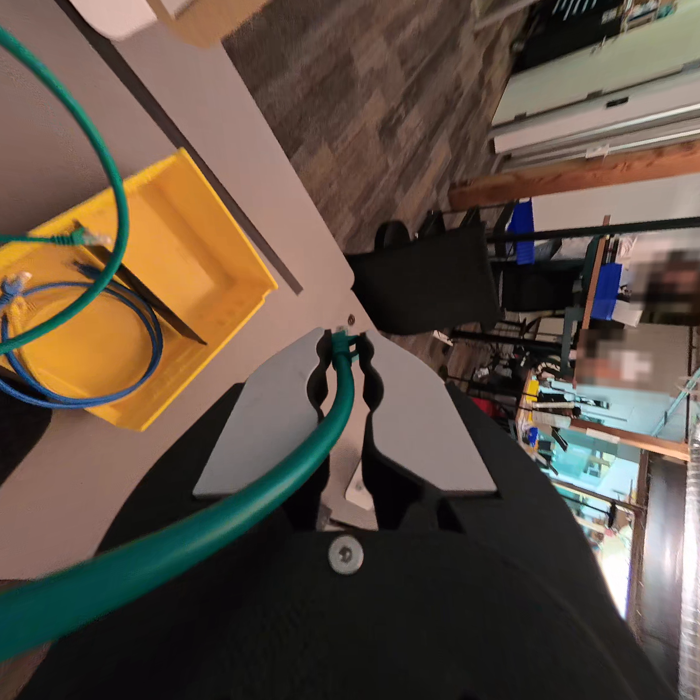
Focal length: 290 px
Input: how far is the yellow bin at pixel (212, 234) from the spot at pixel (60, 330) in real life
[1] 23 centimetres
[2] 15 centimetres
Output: [1]
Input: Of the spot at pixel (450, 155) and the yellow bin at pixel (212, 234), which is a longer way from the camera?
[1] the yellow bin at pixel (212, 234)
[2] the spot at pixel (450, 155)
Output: [2]
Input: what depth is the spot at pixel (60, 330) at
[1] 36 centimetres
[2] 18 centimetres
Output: [1]
